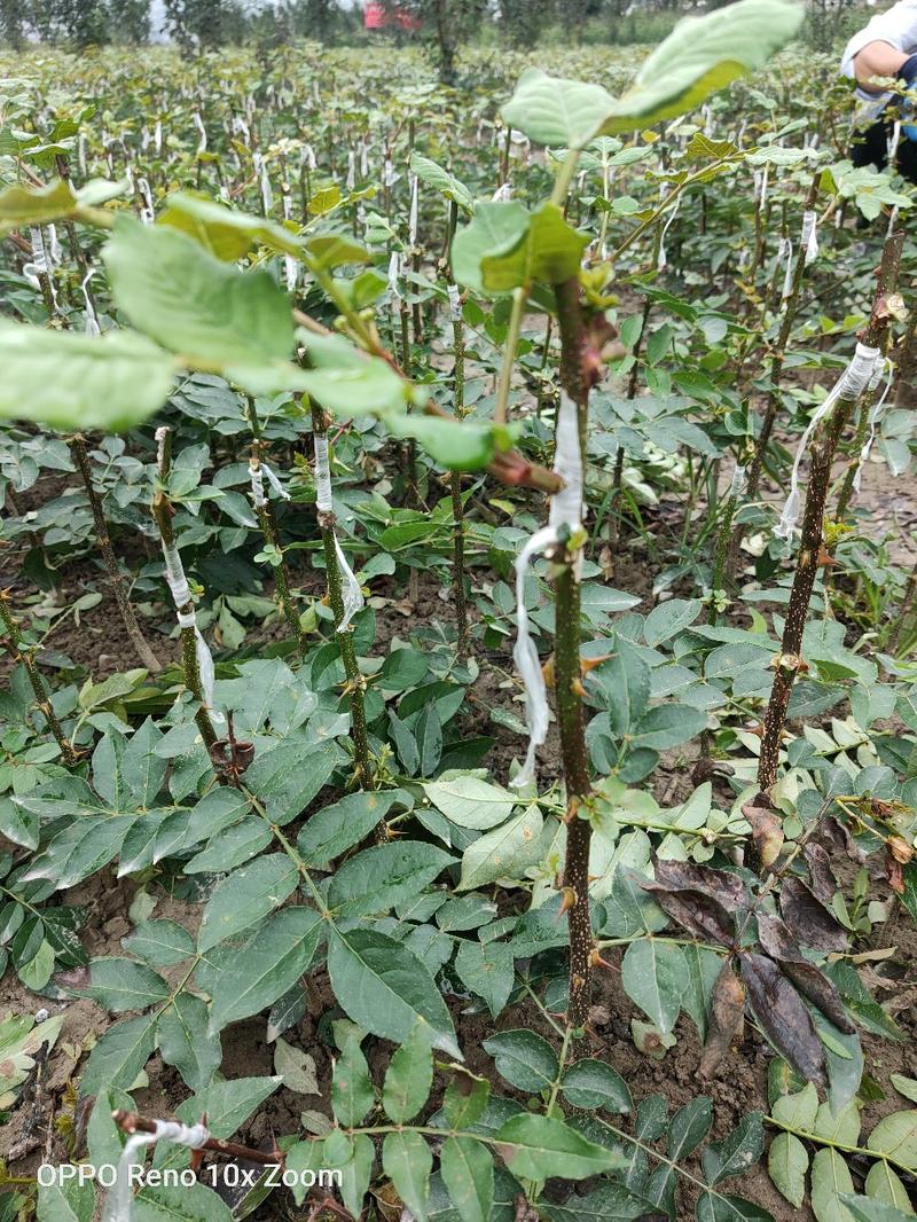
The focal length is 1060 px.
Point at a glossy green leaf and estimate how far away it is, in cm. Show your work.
Position in the image: (388, 988)
Edge pixels: (330, 940), (460, 1052)
Apparent span = sqrt((460 - 330)**2 + (1052 - 940)**2) = 172 px
Real span ~ 8.2 cm
Depth = focal length * real span / apparent span = 1060 * 8.2 / 172 = 50.5 cm
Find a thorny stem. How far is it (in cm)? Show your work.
Position in the image: (571, 687)
Edge pixels: (571, 283), (578, 1023)
Apparent span = sqrt((578 - 571)**2 + (1023 - 283)**2) = 740 px
Real span ~ 30.5 cm
Depth = focal length * real span / apparent span = 1060 * 30.5 / 740 = 43.7 cm
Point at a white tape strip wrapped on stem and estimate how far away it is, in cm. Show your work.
Position in the image: (534, 548)
Edge pixels: (519, 785), (571, 401)
Apparent span = sqrt((571 - 519)**2 + (785 - 401)**2) = 388 px
Real span ~ 14.5 cm
Depth = focal length * real span / apparent span = 1060 * 14.5 / 388 = 39.6 cm
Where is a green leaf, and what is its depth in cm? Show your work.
Position in the image: (196, 298)
Edge pixels: (106, 247), (291, 352)
Apparent span = sqrt((291 - 106)**2 + (352 - 247)**2) = 213 px
Real span ~ 6.2 cm
Depth = focal length * real span / apparent span = 1060 * 6.2 / 213 = 30.9 cm
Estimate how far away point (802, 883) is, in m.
0.548
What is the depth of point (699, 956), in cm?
52.6
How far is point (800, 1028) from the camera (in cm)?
49.4
